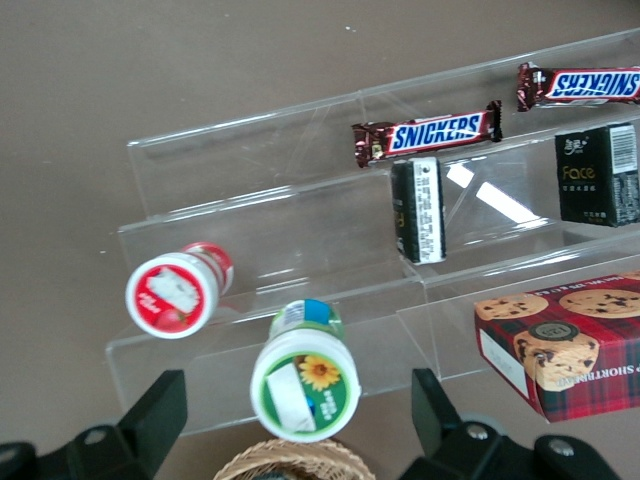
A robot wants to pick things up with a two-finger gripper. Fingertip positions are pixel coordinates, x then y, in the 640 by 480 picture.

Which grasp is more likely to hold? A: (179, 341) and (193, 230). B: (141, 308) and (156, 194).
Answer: A

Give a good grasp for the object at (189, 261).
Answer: [[158, 228], [195, 346]]

